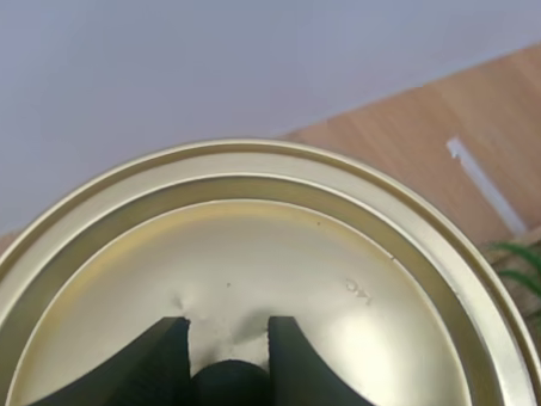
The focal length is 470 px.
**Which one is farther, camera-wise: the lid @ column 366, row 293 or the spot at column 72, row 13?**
the spot at column 72, row 13

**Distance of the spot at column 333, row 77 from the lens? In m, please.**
0.330 m

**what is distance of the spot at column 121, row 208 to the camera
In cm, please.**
14.9 cm

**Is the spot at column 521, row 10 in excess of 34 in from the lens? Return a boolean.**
false

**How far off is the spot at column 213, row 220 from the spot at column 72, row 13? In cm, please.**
12.1 cm

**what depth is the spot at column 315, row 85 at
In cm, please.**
32.9 cm

